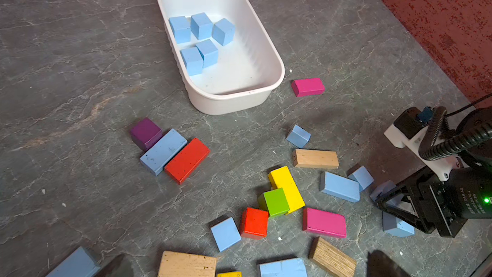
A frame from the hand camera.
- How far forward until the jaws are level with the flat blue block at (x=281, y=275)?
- around 12.4 cm
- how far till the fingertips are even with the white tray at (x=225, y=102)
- around 26.2 cm
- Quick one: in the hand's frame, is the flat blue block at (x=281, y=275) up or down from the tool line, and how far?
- down 19.4 cm
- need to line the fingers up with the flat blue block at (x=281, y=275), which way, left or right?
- right
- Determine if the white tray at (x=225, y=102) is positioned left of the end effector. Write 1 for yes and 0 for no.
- 1
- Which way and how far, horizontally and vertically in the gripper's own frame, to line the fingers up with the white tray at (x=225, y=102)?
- left 3.4 cm, down 3.6 cm
